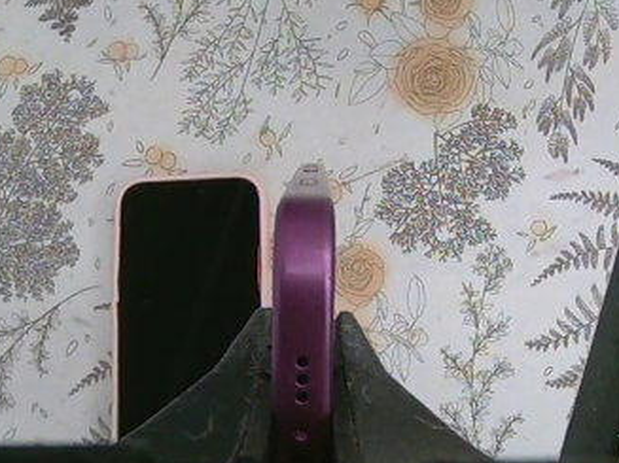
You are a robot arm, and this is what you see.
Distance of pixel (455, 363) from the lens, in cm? 34.8
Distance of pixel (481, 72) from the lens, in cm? 36.8
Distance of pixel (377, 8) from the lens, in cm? 37.7
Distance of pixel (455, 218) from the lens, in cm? 35.8
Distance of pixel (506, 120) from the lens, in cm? 36.3
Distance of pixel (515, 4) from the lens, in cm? 37.1
